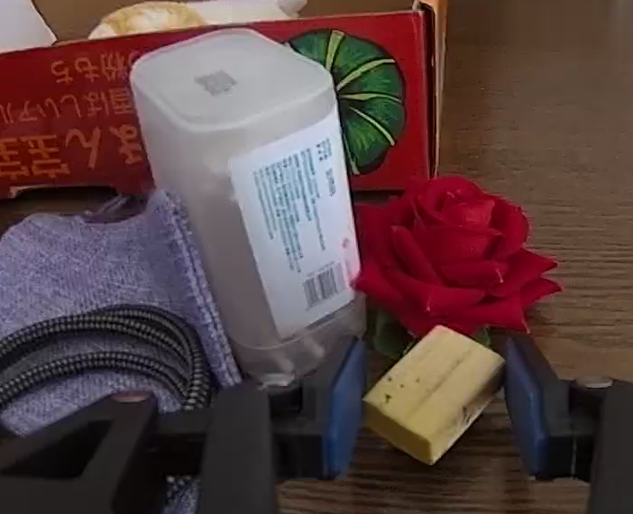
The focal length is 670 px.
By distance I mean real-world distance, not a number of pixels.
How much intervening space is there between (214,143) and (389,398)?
70 millimetres

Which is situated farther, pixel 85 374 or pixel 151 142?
pixel 85 374

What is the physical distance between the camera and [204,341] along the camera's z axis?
17.9 centimetres

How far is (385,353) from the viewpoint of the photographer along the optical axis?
0.19 m

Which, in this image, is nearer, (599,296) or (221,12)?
(599,296)

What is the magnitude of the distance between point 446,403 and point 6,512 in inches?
4.11

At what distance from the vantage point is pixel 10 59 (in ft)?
0.80

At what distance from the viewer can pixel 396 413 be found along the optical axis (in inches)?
5.90

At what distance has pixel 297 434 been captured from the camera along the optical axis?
97 millimetres

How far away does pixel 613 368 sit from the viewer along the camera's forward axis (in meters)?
0.18

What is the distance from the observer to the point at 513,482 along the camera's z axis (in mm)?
155

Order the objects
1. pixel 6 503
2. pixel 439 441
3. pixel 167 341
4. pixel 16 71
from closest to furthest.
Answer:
pixel 6 503, pixel 439 441, pixel 167 341, pixel 16 71

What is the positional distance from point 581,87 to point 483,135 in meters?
0.08

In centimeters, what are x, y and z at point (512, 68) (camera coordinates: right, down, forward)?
(10.8, -10.5, 35.3)

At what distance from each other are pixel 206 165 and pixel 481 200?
0.270 ft

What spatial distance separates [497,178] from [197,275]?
144mm

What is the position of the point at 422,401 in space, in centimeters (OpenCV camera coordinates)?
(2.3, 3.3, 14.9)

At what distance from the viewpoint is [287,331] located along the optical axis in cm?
18.2

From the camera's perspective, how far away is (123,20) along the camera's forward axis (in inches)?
11.76

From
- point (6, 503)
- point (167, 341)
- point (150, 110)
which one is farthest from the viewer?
point (167, 341)

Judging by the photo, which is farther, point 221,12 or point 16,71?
point 221,12

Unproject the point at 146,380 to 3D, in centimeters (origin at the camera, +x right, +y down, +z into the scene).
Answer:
(-5.2, 3.8, 19.8)

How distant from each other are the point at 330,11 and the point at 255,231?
32.2 centimetres
